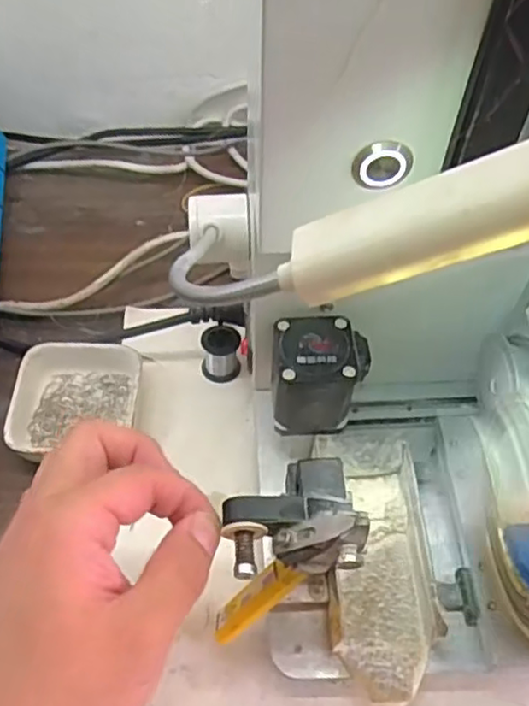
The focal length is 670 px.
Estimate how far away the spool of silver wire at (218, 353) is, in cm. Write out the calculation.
Edges: (221, 324), (221, 383)
Physical size: about 4.0 cm
Apparent size = 383 - 324 = 59 px
Distance = focal length * physical size / apparent size = 670 * 4.0 / 59 = 45.4 cm
